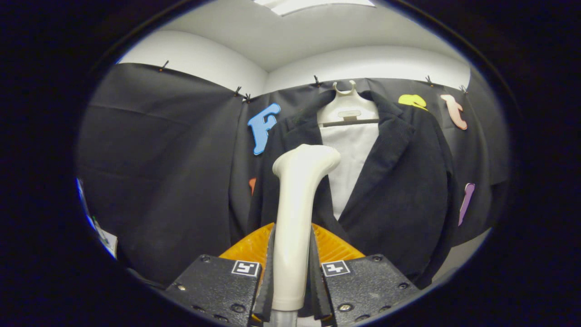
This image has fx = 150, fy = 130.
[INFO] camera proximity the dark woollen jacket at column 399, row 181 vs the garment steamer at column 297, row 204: the garment steamer
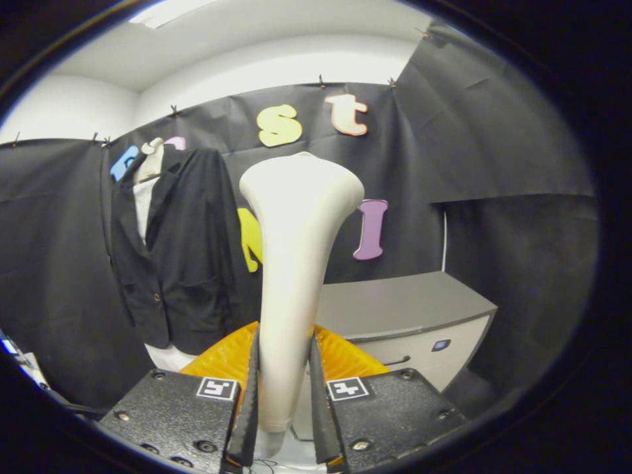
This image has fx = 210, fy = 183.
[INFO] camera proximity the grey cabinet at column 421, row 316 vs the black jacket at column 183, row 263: the grey cabinet
